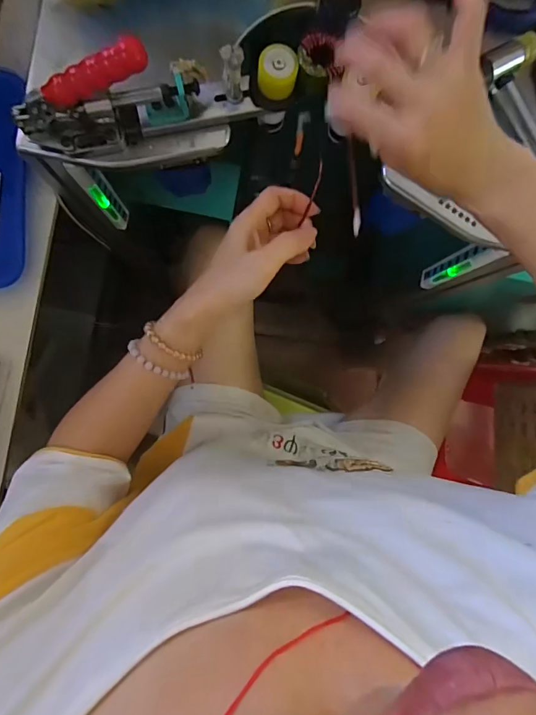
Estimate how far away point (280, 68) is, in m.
0.35
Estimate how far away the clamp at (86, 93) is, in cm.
33.8
